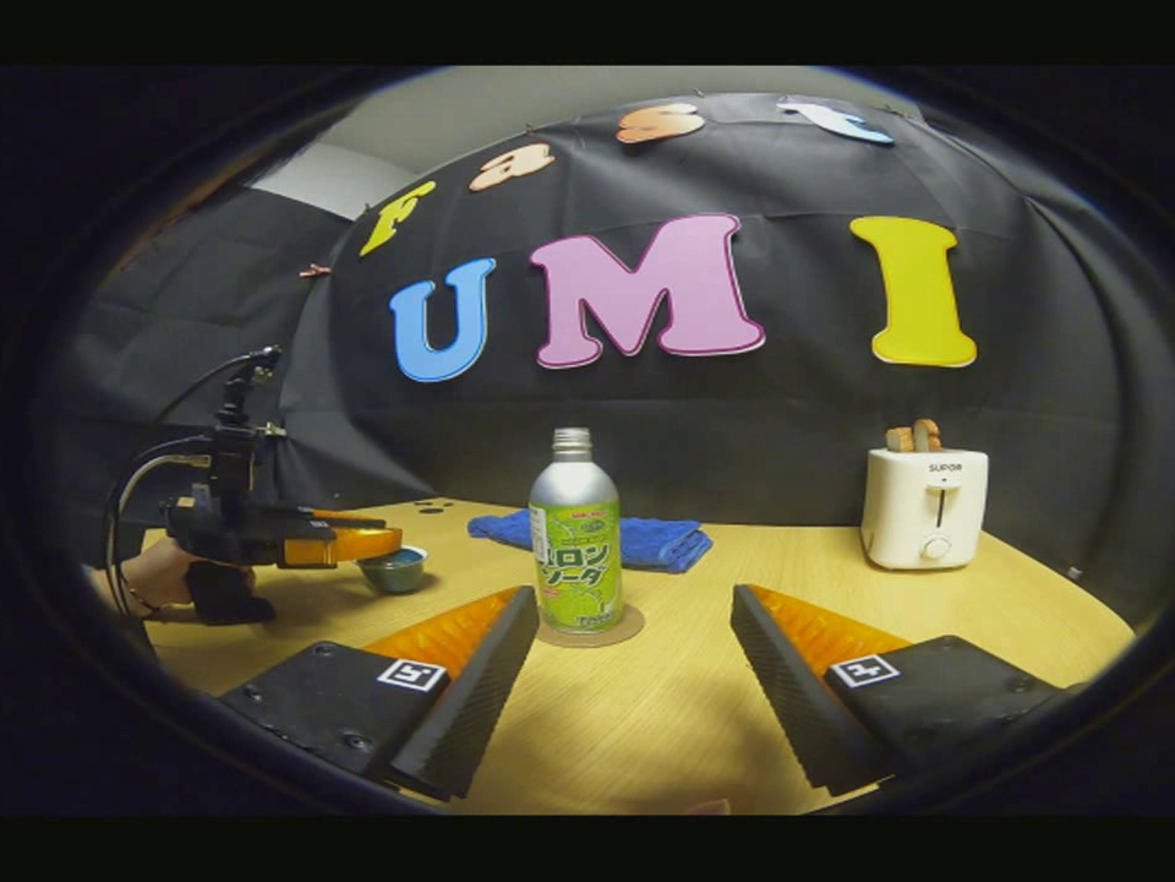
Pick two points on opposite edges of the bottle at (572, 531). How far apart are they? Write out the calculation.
Physical span ≈ 6.0 cm
Opposite edges: (530, 533), (619, 529)
Span in pixels = √((619 − 530)² + (533 − 529)²) = 89 px
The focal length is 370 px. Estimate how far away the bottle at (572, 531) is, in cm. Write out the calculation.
Distance from the camera = focal length × physical span / span in pixels = 370 × 6.0 / 89 = 24.9 cm
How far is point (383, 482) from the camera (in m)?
0.714
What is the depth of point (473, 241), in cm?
53.7
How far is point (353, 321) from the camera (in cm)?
57.7
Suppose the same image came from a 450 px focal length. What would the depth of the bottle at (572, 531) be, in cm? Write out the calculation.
Distance from the camera = focal length × physical span / span in pixels = 450 × 6.0 / 89 = 30.3 cm
